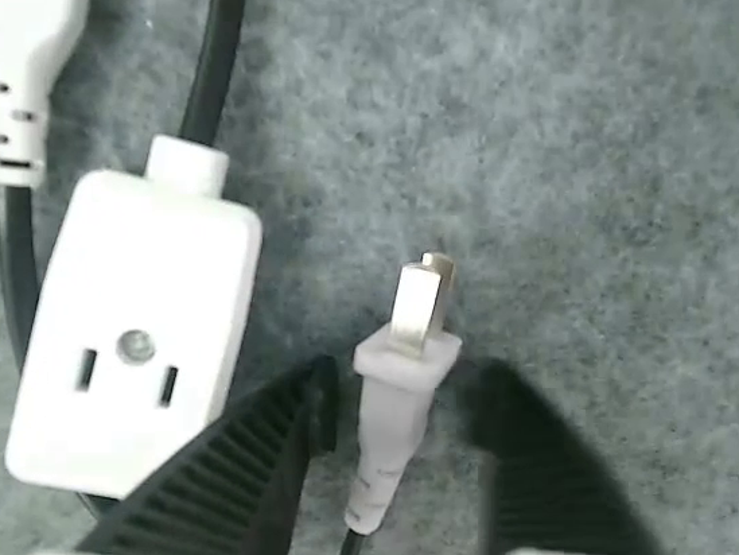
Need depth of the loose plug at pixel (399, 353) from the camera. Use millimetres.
Roughly 101 millimetres from the viewpoint.
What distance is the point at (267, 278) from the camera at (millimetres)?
Depth: 114 millimetres.
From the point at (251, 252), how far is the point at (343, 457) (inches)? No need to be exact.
It comes to 2 inches.
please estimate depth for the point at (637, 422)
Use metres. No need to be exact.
Estimated at 0.13 metres.
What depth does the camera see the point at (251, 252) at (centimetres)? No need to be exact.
About 10 centimetres from the camera.
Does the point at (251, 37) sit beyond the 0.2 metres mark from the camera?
No
